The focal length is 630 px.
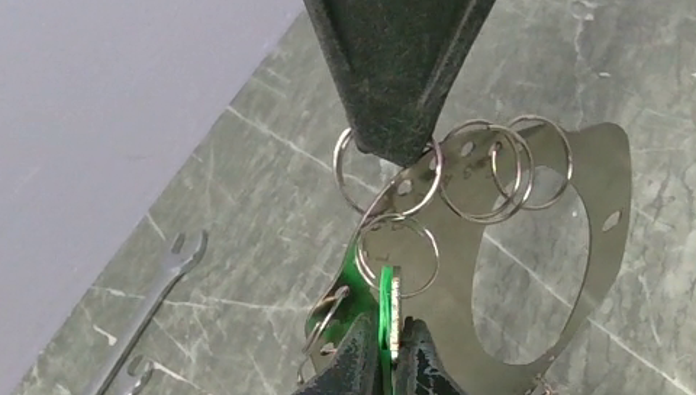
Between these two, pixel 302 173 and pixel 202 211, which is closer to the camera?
pixel 302 173

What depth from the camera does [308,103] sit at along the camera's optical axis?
65.5cm

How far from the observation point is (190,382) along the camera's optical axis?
494mm

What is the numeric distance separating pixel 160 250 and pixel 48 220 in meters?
0.11

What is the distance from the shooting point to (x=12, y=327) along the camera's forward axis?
0.62 meters

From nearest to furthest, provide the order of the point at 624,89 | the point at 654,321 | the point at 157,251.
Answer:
1. the point at 654,321
2. the point at 624,89
3. the point at 157,251

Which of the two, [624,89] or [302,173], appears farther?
[302,173]

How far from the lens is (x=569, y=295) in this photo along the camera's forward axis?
36.4 centimetres

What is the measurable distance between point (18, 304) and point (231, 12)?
37.5 cm

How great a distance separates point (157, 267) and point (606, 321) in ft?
1.40

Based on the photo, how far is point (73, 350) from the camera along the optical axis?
0.60 m

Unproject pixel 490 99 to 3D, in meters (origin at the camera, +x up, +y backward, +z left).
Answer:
(0.080, -0.513, -0.118)

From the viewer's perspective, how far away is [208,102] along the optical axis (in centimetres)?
73.0

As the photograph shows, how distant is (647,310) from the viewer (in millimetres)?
332

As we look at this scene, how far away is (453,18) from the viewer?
0.381 ft

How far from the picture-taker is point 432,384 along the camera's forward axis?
0.10m

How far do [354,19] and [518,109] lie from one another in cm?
39.5

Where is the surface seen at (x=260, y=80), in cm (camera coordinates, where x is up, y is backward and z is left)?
(13.0, -73.7, 9.6)

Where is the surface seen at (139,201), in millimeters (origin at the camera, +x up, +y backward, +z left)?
(-5, -691, 216)

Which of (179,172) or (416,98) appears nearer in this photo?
(416,98)

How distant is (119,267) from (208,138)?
0.17m

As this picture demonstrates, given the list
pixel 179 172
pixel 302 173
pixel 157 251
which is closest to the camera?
pixel 302 173

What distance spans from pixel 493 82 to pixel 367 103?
16.82 inches
